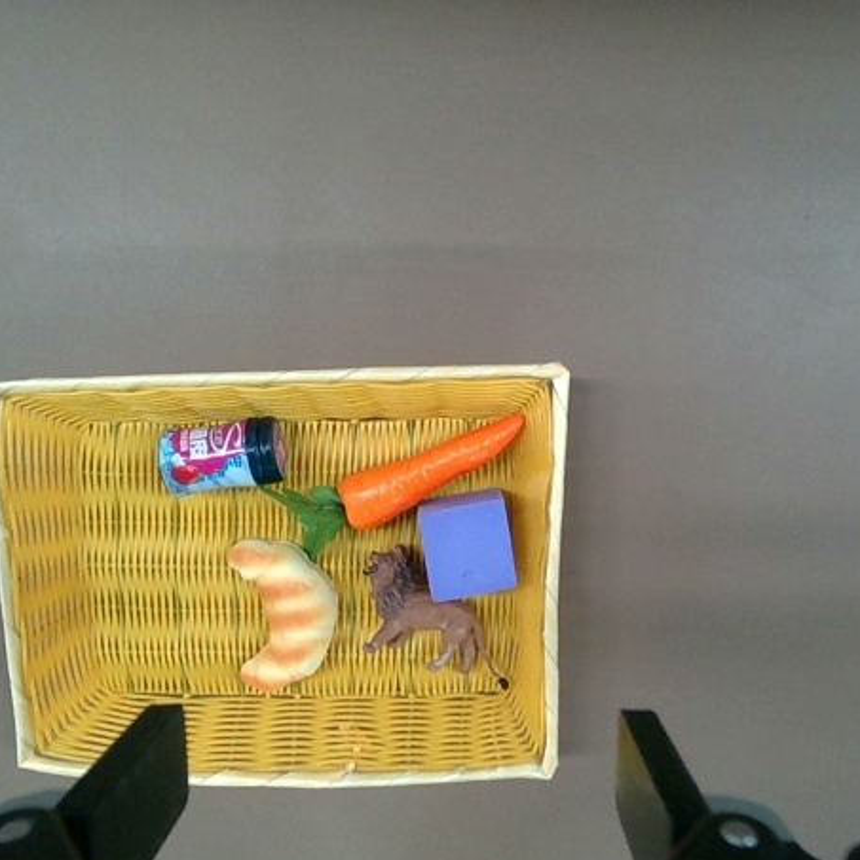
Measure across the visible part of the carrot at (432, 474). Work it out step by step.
Actual size ≈ 11.9 cm
Edges: (344, 507), (506, 447)
Size in pixels = sqrt((506 - 344)^2 + (507 - 447)^2) = 173 px
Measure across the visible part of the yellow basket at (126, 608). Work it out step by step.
Actual size ≈ 36.4 cm
Edges: (0, 585), (557, 572)
Size in pixels = sqrt((557 - 0)^2 + (585 - 572)^2) = 557 px
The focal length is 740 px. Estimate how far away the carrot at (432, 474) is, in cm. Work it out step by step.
Distance from the camera = focal length * actual size / size in pixels = 740 * 11.9 / 173 = 50.9 cm
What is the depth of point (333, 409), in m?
0.505
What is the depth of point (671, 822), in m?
0.113
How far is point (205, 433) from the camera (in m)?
0.505
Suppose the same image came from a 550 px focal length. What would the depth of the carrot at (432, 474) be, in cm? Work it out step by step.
Distance from the camera = focal length * actual size / size in pixels = 550 * 11.9 / 173 = 37.8 cm
